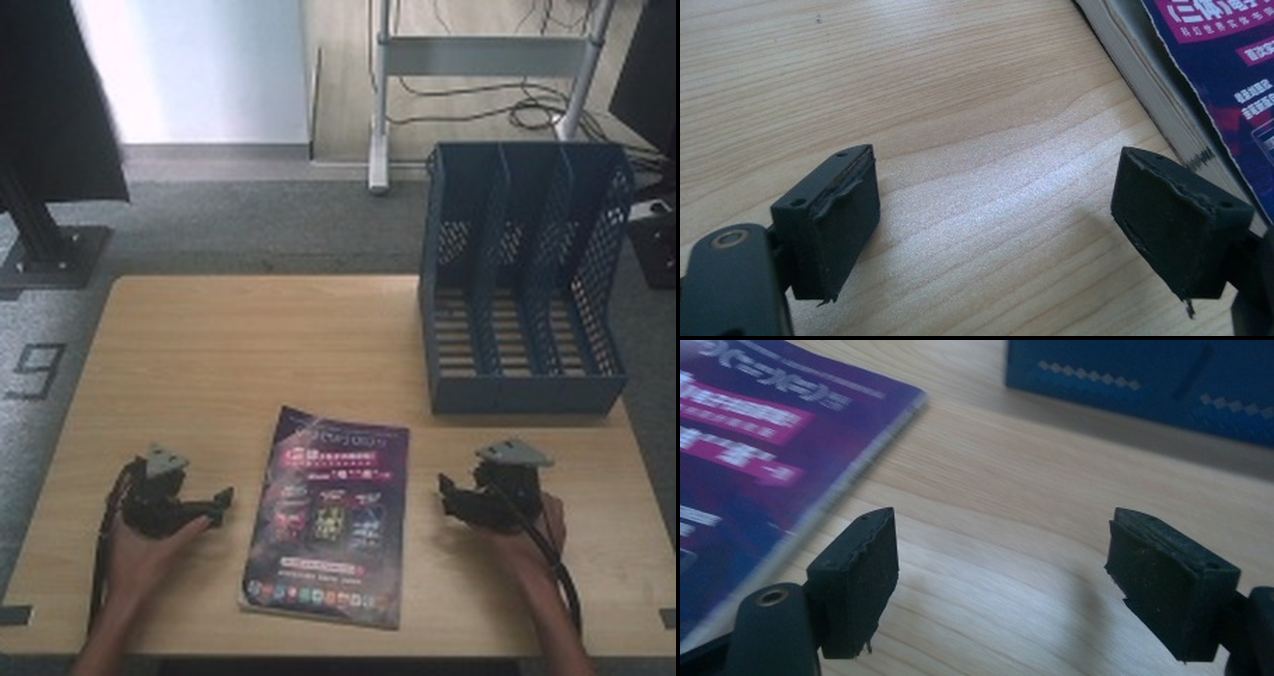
Question: Between the point at [1235, 157] and the point at [1218, 51], what's closest to the camera? Tell me briefly.
Answer: the point at [1235, 157]

Question: Compute the norm of the vector from the magazine at [1170, 84] to the point at [767, 13]. Tell me briefly.
Answer: Just about 0.178 meters.

Question: Depth of the magazine at [1170, 84] from the viewer? Tell me briefly.
Answer: About 0.120 meters.

Question: Which is closer: the point at [775, 152], the point at [767, 13]? Answer in a sentence.
Answer: I'd say the point at [775, 152].

